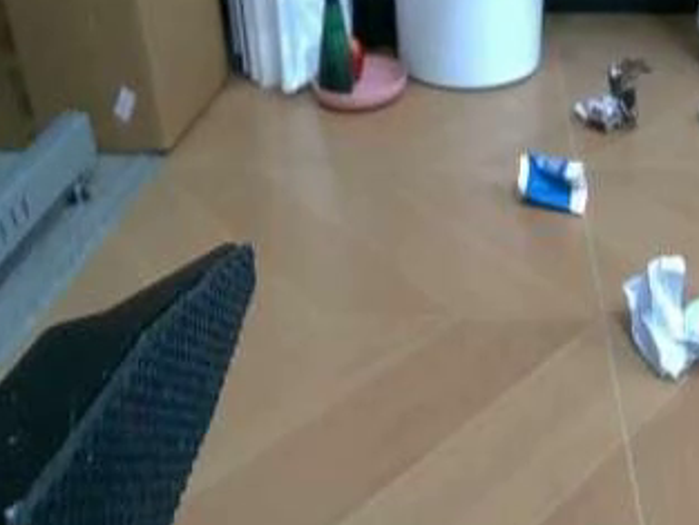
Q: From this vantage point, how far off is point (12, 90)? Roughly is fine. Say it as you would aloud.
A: One hundred fifty centimetres.
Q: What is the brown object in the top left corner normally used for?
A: A cardboard box is normally used for storing or shipping things.
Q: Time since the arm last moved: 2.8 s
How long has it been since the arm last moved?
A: 2.8 s
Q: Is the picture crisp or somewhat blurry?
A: Somewhat blurry
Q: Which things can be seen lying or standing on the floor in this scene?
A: Cardboard box, white round container, pink dish, crumpled litter
